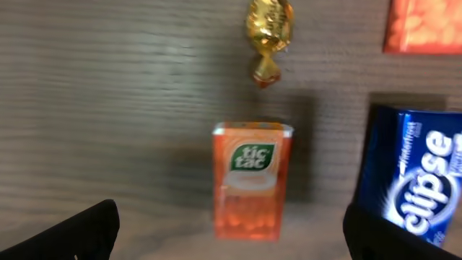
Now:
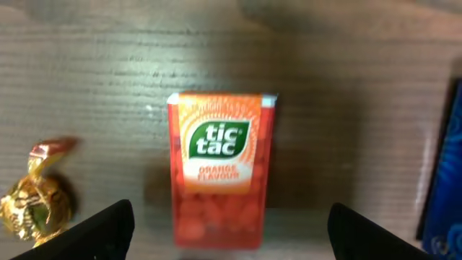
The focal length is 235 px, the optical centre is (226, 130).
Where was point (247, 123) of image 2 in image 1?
moved
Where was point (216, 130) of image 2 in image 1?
moved
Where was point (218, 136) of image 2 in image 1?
moved
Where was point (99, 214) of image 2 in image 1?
on the gripper
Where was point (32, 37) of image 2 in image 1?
out of view
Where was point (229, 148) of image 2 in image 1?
moved
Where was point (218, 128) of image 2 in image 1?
moved
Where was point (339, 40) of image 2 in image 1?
out of view
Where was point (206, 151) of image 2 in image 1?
moved
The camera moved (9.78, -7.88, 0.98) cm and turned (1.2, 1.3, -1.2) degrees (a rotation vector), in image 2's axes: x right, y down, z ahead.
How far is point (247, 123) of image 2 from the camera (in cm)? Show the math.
Match in image 1: it moved, so can't triangulate
Depth by eye ≈ 8.4 cm
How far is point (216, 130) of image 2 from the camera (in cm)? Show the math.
Match in image 1: it moved, so can't triangulate
Depth by eye ≈ 8.4 cm
